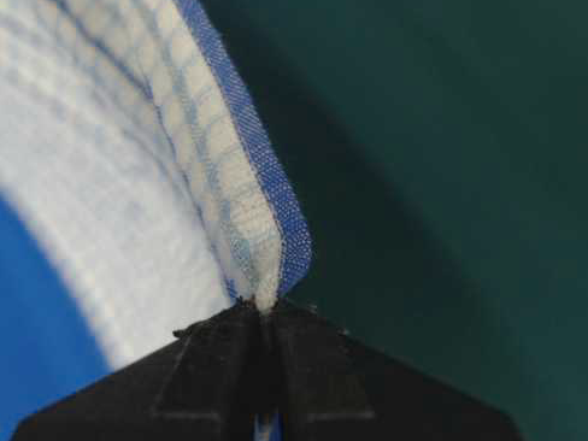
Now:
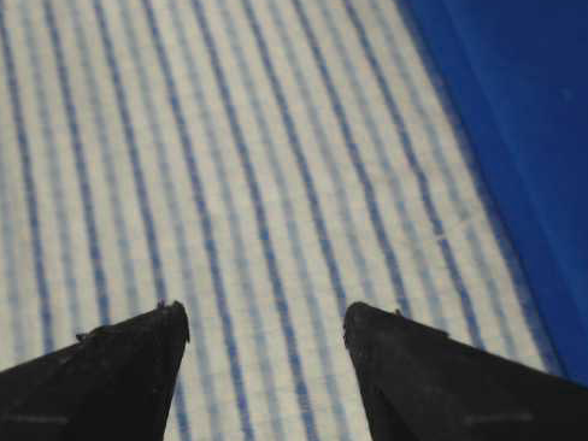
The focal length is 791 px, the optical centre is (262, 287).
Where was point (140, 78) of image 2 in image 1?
out of view
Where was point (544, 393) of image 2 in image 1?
on the gripper
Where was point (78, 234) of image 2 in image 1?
out of view
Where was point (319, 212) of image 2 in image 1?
out of view
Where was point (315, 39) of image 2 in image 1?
out of view
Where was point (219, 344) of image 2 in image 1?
out of view
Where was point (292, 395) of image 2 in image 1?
out of view
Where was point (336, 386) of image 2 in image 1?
out of view
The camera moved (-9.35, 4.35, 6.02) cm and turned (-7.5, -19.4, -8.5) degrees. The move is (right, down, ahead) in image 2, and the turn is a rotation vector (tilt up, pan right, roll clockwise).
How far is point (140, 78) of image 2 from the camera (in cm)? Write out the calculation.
Same point in image 1: out of view, so can't triangulate
Estimated depth ≈ 42.5 cm
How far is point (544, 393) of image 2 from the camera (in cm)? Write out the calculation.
Same point in image 1: it moves with the camera, so can't triangulate
Estimated depth ≈ 10.2 cm
